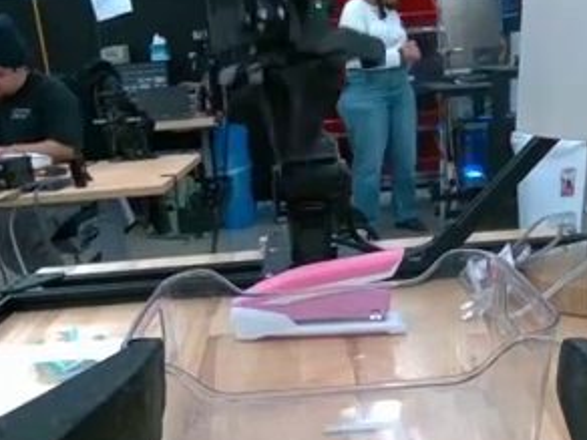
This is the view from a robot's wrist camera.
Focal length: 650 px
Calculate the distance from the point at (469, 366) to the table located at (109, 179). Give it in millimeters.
1696 mm
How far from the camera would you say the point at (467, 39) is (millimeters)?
4174 mm
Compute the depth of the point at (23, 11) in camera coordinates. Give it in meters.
4.276 m
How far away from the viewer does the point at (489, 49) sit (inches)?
164.7 in
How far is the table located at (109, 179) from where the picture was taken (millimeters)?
2059 mm
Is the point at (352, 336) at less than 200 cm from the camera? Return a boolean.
true
